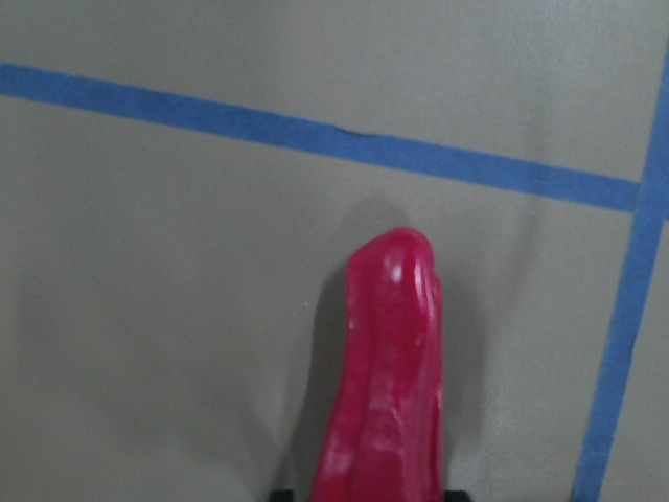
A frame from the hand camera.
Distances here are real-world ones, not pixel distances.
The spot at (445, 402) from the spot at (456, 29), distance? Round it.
around 12 cm
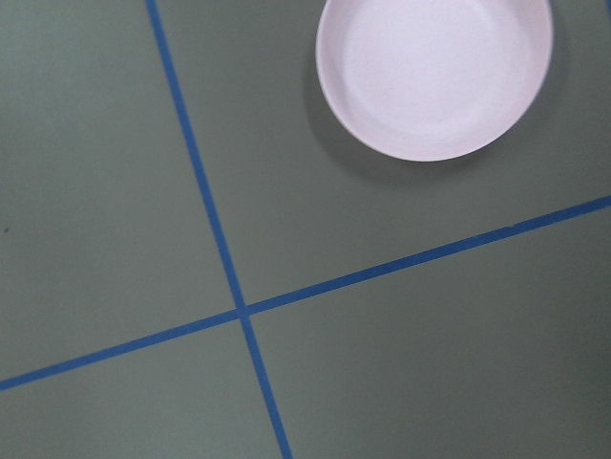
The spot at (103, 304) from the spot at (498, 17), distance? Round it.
around 48 cm
